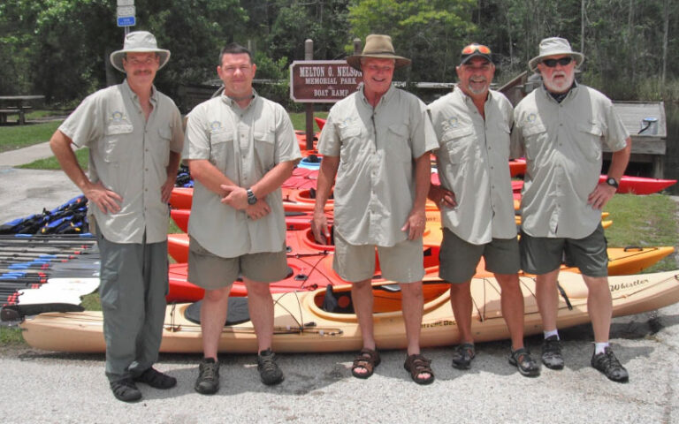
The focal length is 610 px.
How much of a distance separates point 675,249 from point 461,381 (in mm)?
4416

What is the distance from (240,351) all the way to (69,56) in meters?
23.7

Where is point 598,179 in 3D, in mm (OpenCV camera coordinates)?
(1545, -193, 3654)

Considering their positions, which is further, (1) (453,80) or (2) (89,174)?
(1) (453,80)

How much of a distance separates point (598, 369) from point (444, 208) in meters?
1.36

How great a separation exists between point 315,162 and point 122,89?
6708 millimetres

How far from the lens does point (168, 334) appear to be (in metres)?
3.99

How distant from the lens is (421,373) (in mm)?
3598

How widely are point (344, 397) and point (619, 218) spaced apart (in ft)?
20.6

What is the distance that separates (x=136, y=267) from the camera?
132 inches

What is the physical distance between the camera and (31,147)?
1450 cm

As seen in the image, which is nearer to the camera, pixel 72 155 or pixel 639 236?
pixel 72 155

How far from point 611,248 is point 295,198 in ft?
12.8

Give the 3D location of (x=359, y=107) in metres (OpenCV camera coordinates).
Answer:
(0.12, -0.61, 3.54)

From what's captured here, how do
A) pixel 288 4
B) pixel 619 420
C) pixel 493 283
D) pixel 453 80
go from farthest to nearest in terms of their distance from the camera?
pixel 288 4 > pixel 453 80 > pixel 493 283 > pixel 619 420

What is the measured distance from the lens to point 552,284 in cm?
383

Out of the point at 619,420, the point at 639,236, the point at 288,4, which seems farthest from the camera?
the point at 288,4

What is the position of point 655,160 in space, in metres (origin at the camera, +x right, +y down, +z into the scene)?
(7.17, -1.17, 13.88)

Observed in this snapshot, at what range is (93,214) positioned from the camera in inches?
133

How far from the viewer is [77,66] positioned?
24797 mm

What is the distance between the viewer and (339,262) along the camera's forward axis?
3.68 m

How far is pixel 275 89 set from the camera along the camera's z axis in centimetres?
2453

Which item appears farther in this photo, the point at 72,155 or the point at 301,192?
the point at 301,192
